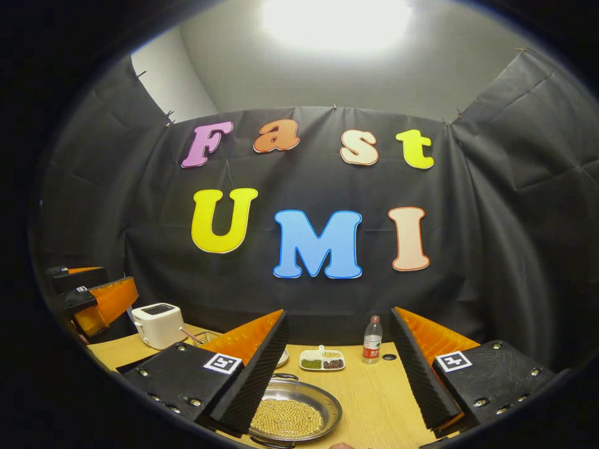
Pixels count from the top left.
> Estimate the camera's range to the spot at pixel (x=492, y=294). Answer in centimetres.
48.0 centimeters
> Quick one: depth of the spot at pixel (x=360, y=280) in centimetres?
73.9 centimeters
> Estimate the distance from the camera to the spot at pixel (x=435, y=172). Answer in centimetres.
81.5 centimeters
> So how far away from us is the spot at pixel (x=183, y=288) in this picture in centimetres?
80.0 centimeters
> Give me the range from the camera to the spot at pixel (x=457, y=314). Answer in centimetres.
58.6 centimeters
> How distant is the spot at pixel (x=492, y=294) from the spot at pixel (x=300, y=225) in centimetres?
87.8 centimeters
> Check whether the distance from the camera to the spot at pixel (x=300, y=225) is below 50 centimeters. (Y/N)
N
